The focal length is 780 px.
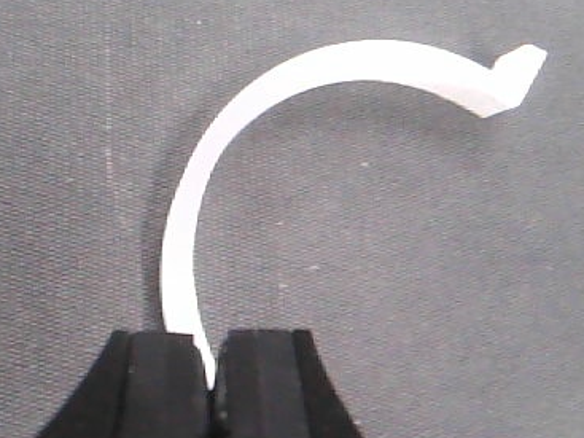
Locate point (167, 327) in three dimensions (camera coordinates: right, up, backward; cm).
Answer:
(-3.9, -3.4, -24.7)

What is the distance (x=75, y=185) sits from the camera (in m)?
0.262

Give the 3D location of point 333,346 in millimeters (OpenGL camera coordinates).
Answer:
(14, -43, -277)

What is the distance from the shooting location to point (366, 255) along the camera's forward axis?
28.7 cm

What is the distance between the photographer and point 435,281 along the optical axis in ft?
0.960

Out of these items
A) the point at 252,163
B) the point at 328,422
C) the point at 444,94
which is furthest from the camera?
the point at 444,94

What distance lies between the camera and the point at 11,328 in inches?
9.80

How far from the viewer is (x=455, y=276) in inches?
11.63

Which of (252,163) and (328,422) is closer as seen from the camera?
(328,422)

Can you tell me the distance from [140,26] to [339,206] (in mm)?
97

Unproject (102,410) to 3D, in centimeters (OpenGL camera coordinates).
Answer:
(-2.1, -2.1, -8.8)

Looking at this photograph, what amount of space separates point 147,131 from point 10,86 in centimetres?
5.0

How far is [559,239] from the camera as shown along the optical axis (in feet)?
1.015

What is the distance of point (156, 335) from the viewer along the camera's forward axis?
0.105 metres

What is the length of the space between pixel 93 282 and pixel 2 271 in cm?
3.0

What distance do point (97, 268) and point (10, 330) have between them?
3.4 centimetres

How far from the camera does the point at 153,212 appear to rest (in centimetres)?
26.8

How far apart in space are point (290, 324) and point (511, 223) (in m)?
0.094

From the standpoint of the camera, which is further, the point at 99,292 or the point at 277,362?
the point at 99,292

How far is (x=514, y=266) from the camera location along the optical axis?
302mm

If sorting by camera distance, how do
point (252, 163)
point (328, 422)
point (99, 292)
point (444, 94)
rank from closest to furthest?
1. point (328, 422)
2. point (99, 292)
3. point (252, 163)
4. point (444, 94)

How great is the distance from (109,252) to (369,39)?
12.9 cm

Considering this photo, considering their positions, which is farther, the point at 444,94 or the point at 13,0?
the point at 444,94
